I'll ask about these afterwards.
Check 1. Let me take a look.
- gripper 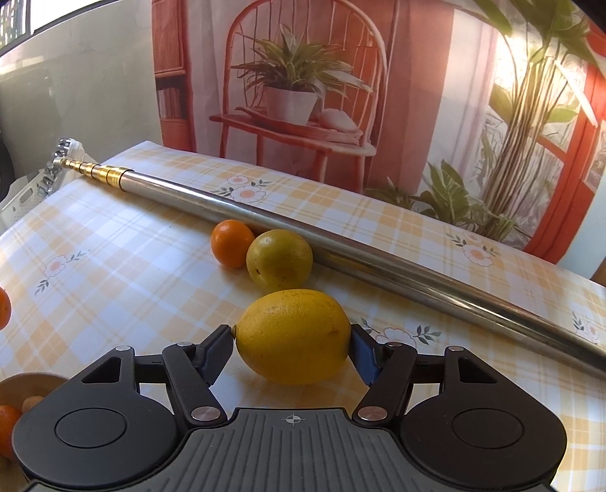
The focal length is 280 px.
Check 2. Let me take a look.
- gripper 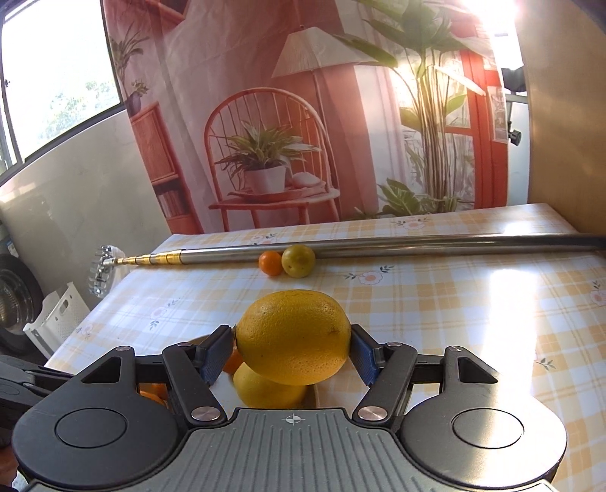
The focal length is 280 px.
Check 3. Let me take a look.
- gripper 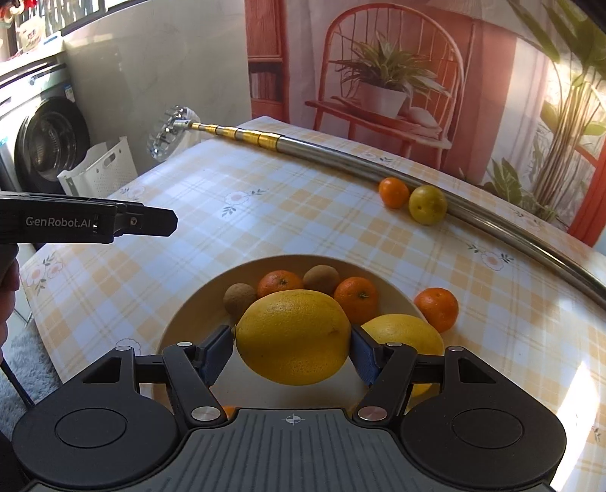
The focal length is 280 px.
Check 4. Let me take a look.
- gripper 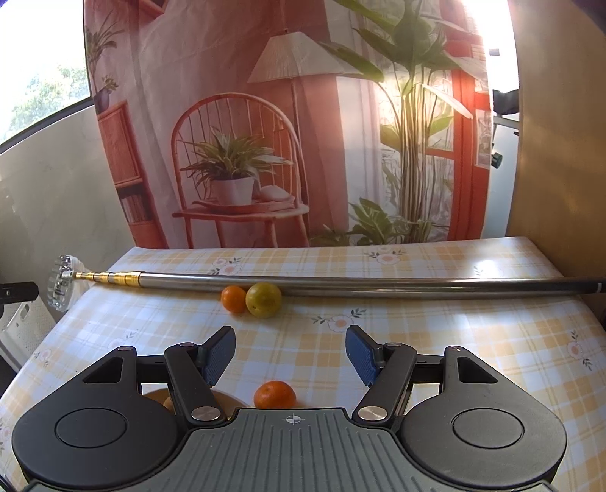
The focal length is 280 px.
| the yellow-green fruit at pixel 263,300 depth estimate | 35 cm |
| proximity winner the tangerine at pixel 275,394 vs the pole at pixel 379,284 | the tangerine |
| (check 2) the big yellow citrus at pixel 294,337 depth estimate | 12 cm |
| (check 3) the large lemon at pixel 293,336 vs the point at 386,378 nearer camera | the point at 386,378 |
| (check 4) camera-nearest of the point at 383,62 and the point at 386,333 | the point at 386,333 |
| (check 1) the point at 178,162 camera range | 39 cm |
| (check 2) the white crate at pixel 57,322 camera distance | 86 cm |
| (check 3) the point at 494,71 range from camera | 40 cm |
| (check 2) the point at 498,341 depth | 22 cm |
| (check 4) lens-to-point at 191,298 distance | 43 cm |
